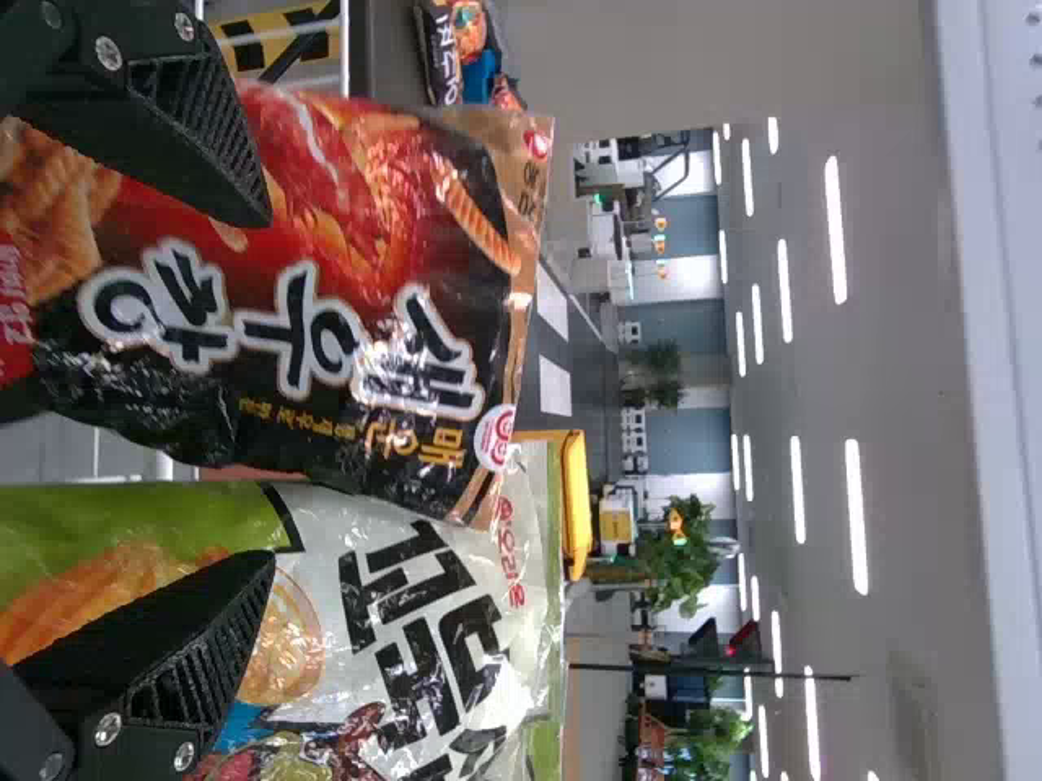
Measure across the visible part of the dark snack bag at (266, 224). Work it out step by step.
Physical size ≈ 13.1 cm
Opposite edges: (236, 463), (283, 91)
Apparent size = √((283 - 236)² + (463 - 91)²) = 375 px
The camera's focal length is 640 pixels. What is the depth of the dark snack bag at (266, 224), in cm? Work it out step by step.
Distance from the camera = focal length × physical size / apparent size = 640 × 13.1 / 375 = 22.4 cm
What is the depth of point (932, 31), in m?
0.247
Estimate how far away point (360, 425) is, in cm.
21.8
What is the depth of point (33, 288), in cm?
20.6
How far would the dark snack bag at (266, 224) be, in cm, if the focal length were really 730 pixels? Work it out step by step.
Distance from the camera = focal length × physical size / apparent size = 730 × 13.1 / 375 = 25.5 cm
